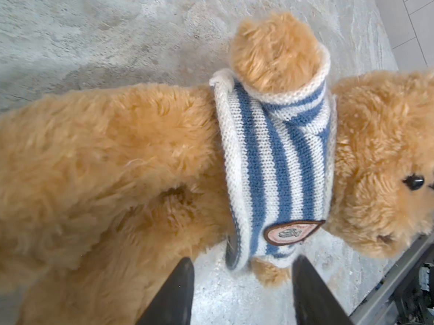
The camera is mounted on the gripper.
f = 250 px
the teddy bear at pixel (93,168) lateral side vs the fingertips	left
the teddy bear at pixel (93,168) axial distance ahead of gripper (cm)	1.9
